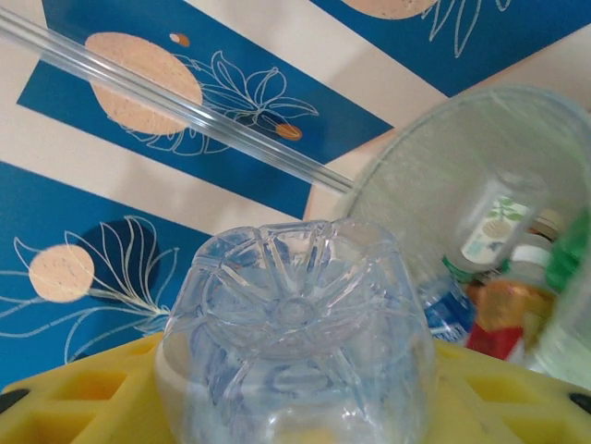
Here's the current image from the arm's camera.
(1) farther from camera: the point at (100, 24) or the point at (431, 196)?
Options: the point at (431, 196) | the point at (100, 24)
Solution: the point at (100, 24)
(2) Checking: how far is the point at (16, 66) from my camera right now?
Options: 141.8 cm | 65.5 cm | 30.3 cm
Solution: 65.5 cm
(3) Which one is closer up, the point at (65, 117) or the point at (479, 113)?
Options: the point at (65, 117) | the point at (479, 113)
Solution: the point at (479, 113)
(4) From this vantage point, how far off is the point at (370, 121)?
Options: 143.1 cm | 67.8 cm
Solution: 67.8 cm
(5) Need depth of the point at (29, 37) from the camera.
Options: 65.2 cm | 103.0 cm
Solution: 65.2 cm
